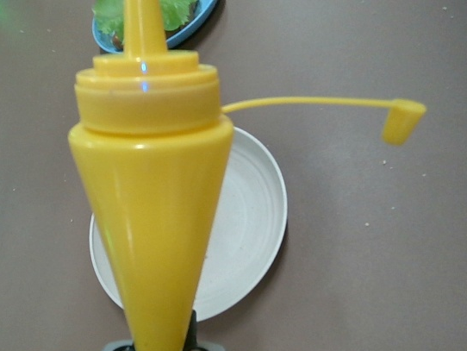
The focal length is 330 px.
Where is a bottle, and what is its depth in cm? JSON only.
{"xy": [148, 198], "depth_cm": 8.9}
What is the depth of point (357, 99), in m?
0.31
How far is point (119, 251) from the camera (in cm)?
9.6
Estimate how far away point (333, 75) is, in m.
0.33
